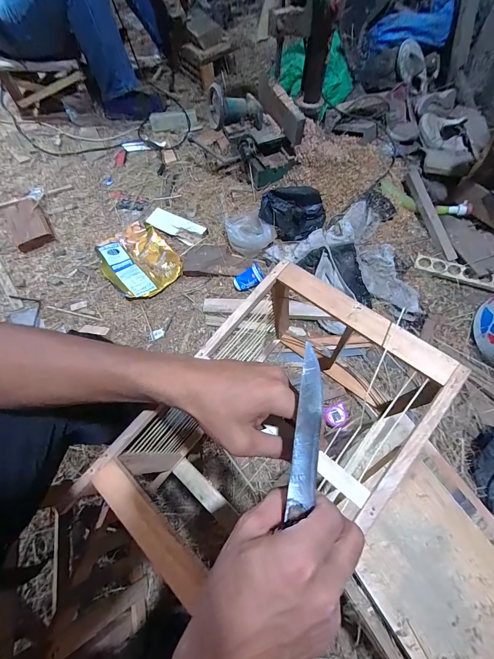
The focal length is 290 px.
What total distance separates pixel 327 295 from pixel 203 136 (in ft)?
3.920

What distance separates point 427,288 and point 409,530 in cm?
75.1

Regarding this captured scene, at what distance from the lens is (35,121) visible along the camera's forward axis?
1.234 m

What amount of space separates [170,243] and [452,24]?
1464mm

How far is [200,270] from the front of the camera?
941mm

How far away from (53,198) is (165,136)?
1.666ft

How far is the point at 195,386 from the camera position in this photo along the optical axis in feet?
0.784

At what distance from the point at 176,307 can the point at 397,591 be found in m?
0.786

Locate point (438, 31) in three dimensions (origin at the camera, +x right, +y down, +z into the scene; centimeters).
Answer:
(79.1, -123.1, 119.0)

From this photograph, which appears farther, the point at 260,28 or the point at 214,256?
the point at 260,28

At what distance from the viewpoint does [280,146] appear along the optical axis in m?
0.976

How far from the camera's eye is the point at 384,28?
1.241 metres

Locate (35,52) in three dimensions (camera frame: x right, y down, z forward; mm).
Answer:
(-759, -995, 1037)

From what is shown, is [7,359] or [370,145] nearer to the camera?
[7,359]

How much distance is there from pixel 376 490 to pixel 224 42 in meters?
1.753

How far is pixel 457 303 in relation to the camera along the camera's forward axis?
3.023 feet

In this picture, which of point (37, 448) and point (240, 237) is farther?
point (240, 237)

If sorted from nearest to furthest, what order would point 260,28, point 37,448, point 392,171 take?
1. point 37,448
2. point 392,171
3. point 260,28

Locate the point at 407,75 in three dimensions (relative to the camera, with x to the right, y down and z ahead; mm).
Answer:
(674, -1066, 1211)

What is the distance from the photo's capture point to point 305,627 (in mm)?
165

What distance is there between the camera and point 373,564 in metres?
0.417

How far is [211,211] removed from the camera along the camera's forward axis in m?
1.044

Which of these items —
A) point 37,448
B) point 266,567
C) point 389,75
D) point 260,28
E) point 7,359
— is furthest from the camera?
point 260,28
